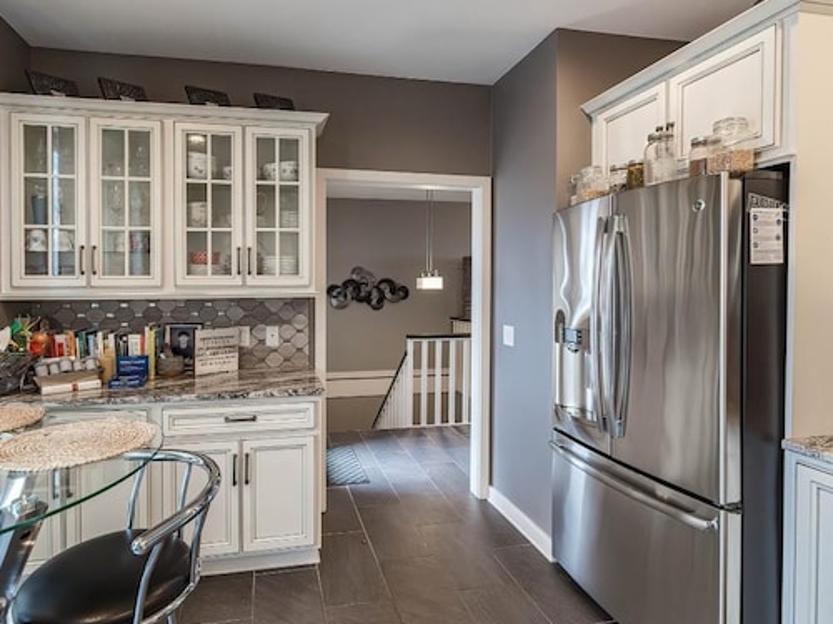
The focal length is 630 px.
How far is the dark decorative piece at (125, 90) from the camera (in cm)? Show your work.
Edges: (99, 87), (146, 95)
True size: about 25.1 cm
Apparent size = sqrt((146 - 99)^2 + (95 - 87)^2) = 48 px
Depth = focal length * true size / apparent size = 630 * 25.1 / 48 = 329.4 cm
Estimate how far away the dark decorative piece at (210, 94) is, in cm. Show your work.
Edges: (185, 94), (230, 99)
True size: about 24.3 cm
Apparent size = sqrt((230 - 185)^2 + (99 - 94)^2) = 45 px
Depth = focal length * true size / apparent size = 630 * 24.3 / 45 = 340.2 cm
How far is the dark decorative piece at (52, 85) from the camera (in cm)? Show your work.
Edges: (27, 80), (78, 91)
True size: about 26.7 cm
Apparent size = sqrt((78 - 27)^2 + (91 - 80)^2) = 52 px
Depth = focal length * true size / apparent size = 630 * 26.7 / 52 = 323.5 cm
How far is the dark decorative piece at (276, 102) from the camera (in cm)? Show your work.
Edges: (253, 100), (294, 104)
True size: about 23.1 cm
Apparent size = sqrt((294 - 253)^2 + (104 - 100)^2) = 41 px
Depth = focal length * true size / apparent size = 630 * 23.1 / 41 = 355.0 cm
